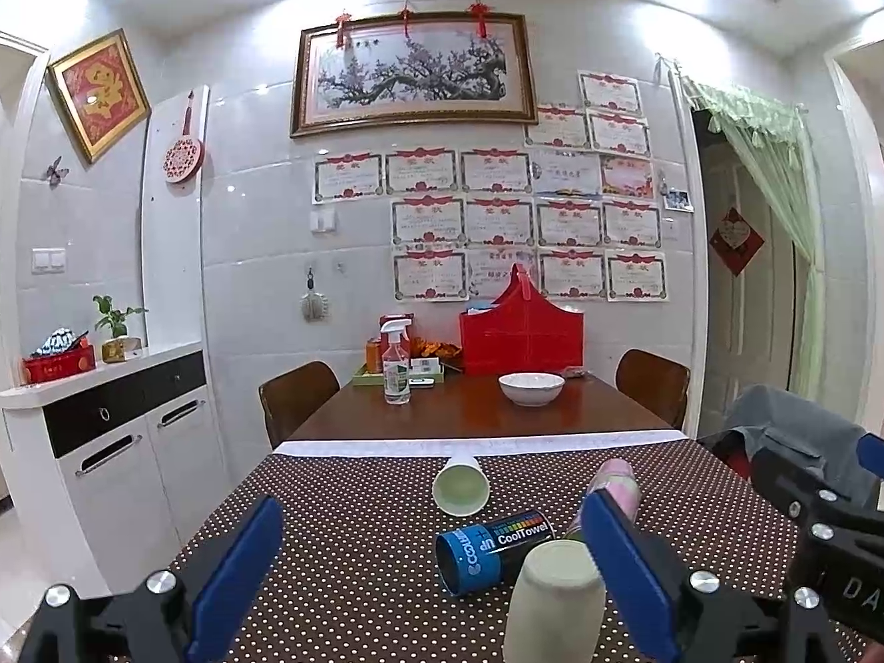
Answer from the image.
Q: Would a 5 in slot accommodate the white paper cup located at (460, 486) widthwise?
[A] Yes
[B] No
A: A
Q: For this photo, is the pale green cup located at (554, 613) or the dotted brown tablecloth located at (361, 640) closer to the camera?
[A] the dotted brown tablecloth
[B] the pale green cup
A: B
Q: Estimate the distance between the camera and the white paper cup located at (460, 486).
[A] 5 in
[B] 21 in
[C] 10 in
[D] 45 in
A: B
